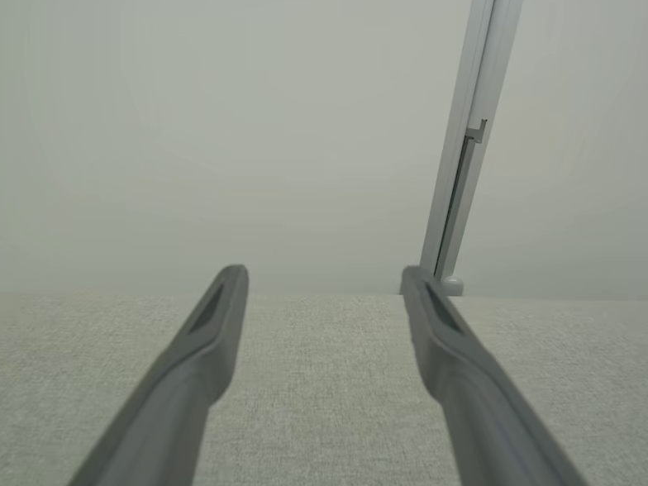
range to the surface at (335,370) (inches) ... 10.8
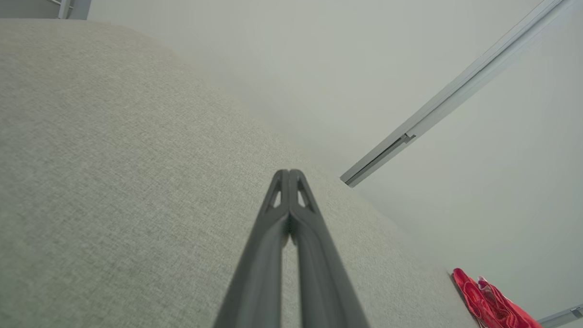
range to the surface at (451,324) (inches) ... 14.1
